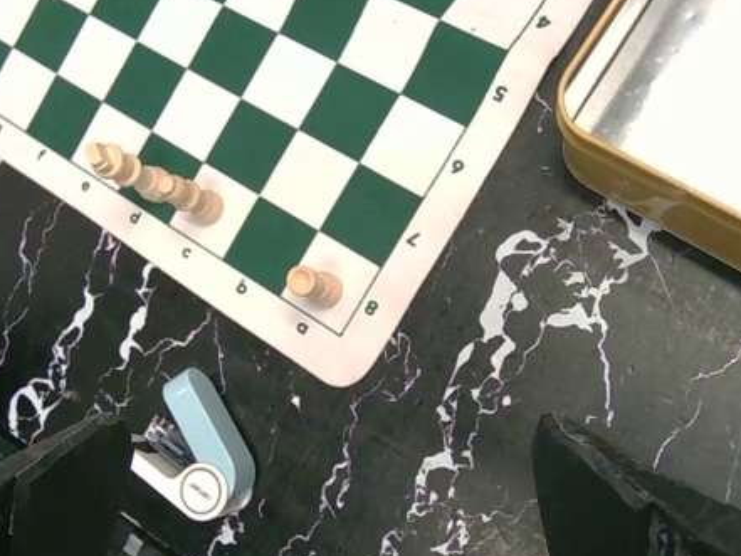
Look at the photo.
The depth of the board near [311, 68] is 35.4 centimetres.
For the fingers to line up with the board, the hand should shift 1.5 centimetres left.
